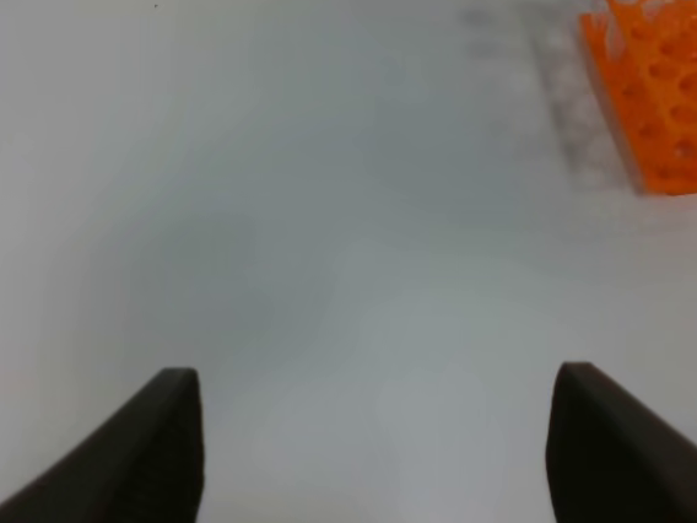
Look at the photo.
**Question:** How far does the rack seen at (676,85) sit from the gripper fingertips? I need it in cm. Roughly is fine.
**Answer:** About 28 centimetres

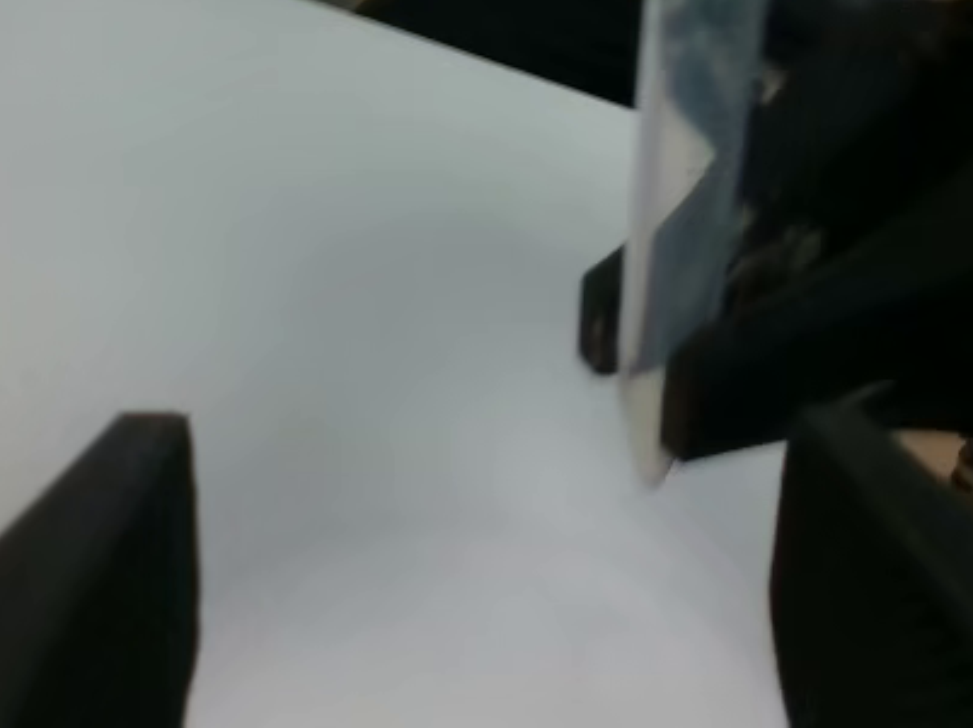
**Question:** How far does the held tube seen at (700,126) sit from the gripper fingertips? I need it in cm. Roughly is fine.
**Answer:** About 10 centimetres

